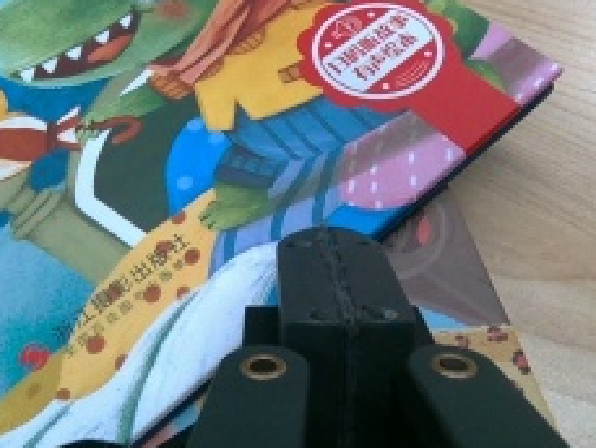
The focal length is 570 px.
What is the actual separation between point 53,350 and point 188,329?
0.070 feet

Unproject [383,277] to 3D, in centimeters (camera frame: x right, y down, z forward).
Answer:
(1.2, 0.8, 8.1)

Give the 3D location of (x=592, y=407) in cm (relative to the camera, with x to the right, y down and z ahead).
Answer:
(6.3, 3.9, 12.1)

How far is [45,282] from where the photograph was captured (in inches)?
3.62

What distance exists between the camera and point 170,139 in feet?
0.35

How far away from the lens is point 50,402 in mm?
82

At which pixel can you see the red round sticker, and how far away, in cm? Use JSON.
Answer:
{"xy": [376, 53], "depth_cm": 11.5}

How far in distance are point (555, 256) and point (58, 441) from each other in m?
0.12

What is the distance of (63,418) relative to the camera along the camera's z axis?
0.08 meters

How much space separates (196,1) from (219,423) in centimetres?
10.6

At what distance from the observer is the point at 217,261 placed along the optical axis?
93 mm

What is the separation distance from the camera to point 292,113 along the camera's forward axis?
0.353 ft

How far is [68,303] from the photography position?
0.295 feet

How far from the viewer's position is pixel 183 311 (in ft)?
0.29

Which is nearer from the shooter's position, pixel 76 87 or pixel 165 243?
pixel 165 243

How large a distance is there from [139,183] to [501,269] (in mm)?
87

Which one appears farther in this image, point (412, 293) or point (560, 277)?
point (560, 277)

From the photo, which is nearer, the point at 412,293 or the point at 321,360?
the point at 321,360
